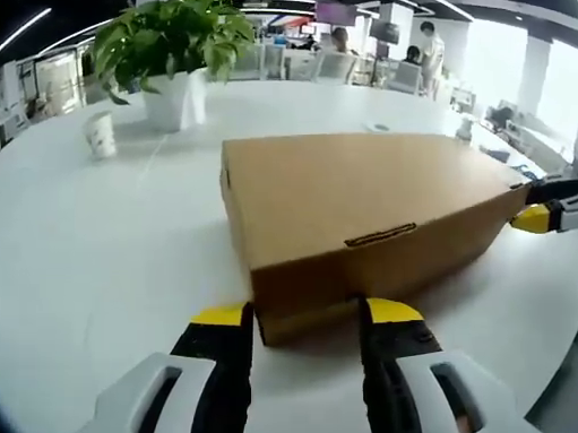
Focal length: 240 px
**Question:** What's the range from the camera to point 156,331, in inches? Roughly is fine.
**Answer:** Approximately 6 in

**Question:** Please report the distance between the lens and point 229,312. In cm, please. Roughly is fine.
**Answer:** Approximately 10 cm

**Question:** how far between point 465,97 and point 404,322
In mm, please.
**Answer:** Approximately 5336 mm

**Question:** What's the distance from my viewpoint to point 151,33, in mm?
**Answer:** Approximately 265 mm

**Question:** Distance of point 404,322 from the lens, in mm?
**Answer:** Approximately 81 mm

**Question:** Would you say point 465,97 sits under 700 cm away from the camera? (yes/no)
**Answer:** Yes

